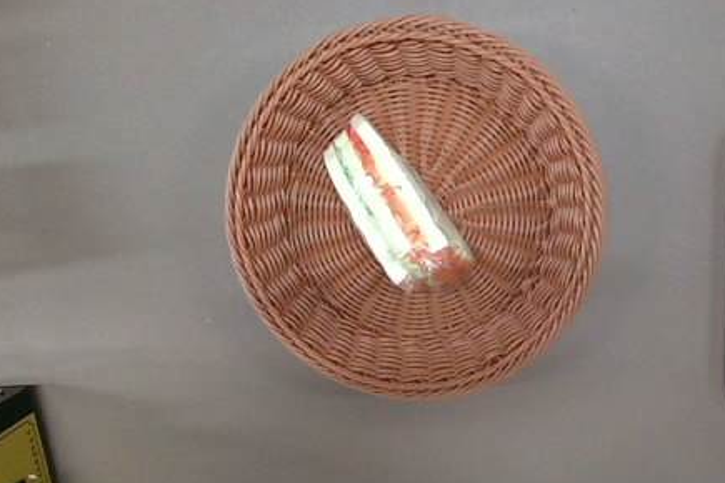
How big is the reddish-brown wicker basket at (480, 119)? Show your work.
Real span ≈ 29.0 cm
Edge pixels: (415, 17), (415, 397)
Apparent span = 397 - 17 = 380 px
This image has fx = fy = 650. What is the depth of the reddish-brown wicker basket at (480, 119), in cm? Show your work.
Depth = focal length * real span / apparent span = 650 * 29.0 / 380 = 49.6 cm
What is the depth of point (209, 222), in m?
0.55
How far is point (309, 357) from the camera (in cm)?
52.9
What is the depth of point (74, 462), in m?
0.61
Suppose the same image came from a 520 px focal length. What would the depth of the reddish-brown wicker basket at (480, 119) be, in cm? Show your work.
Depth = focal length * real span / apparent span = 520 * 29.0 / 380 = 39.7 cm
